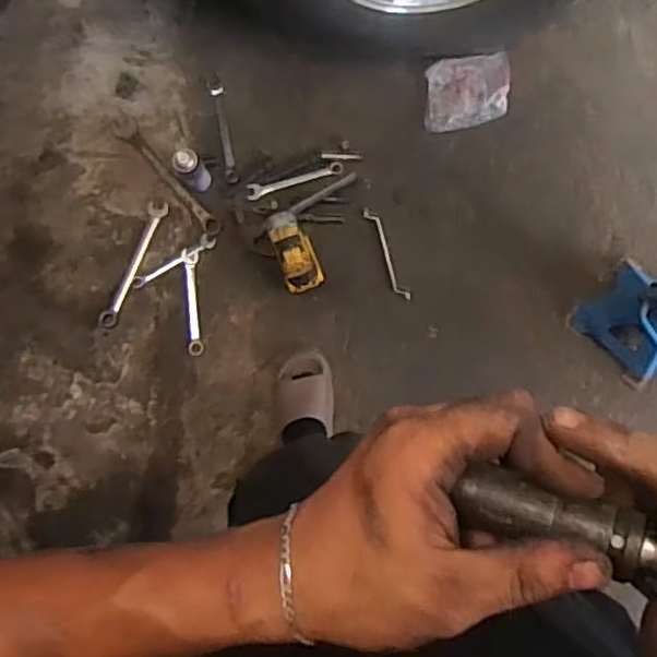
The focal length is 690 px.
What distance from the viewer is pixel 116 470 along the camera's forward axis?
4.766 ft

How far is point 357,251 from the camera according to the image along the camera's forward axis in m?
1.458

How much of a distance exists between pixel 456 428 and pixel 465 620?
68mm

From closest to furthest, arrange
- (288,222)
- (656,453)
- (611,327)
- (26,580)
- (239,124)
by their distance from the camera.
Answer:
1. (656,453)
2. (26,580)
3. (288,222)
4. (611,327)
5. (239,124)

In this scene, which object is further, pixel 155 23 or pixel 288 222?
pixel 155 23

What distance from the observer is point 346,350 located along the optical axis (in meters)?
1.452

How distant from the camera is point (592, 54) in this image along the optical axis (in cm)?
146.0

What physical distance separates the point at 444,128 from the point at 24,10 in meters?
1.013

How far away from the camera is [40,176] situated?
1545 mm

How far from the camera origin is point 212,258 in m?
1.495

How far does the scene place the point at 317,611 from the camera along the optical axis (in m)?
0.256

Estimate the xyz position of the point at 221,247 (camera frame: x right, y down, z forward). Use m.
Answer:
(-0.232, -0.176, 1.497)

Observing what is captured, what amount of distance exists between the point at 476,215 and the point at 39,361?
3.209 feet

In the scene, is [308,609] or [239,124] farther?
[239,124]

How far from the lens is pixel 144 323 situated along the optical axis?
1.488 meters

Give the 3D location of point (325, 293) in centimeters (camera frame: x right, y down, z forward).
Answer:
(-0.6, -7.5, 145.8)

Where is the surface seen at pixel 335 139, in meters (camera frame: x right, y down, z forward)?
(0.015, -0.404, 1.479)

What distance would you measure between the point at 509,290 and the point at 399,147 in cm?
37.6

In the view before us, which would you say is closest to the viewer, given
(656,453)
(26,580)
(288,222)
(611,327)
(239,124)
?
(656,453)

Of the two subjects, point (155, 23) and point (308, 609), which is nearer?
point (308, 609)

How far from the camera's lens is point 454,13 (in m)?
1.402

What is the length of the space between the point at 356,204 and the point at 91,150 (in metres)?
0.602

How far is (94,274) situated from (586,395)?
1.072 metres
